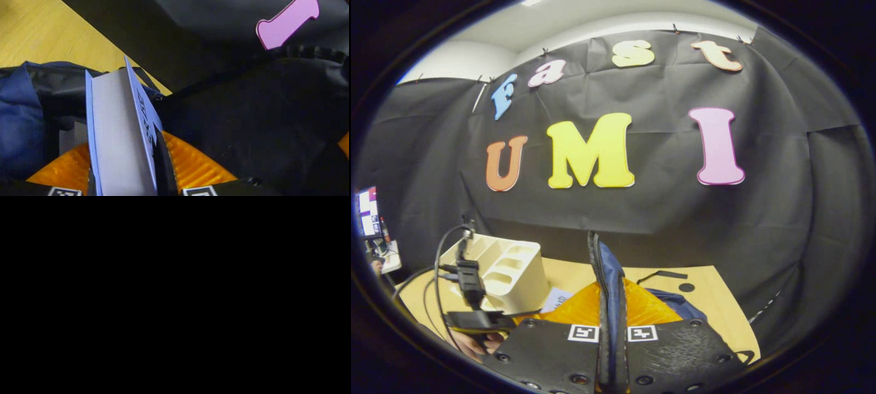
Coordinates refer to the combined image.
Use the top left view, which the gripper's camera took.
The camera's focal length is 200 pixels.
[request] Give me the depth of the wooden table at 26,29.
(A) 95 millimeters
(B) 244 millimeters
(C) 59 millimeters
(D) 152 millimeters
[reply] (B)
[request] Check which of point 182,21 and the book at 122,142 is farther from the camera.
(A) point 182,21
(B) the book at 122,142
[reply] (A)
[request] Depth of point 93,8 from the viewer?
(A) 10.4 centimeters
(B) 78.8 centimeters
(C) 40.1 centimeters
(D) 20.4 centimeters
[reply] (C)
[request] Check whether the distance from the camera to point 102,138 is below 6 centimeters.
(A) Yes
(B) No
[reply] (B)
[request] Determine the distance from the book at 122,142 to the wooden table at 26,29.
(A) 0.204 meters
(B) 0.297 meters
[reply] (B)
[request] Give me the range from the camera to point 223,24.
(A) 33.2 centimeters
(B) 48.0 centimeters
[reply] (B)
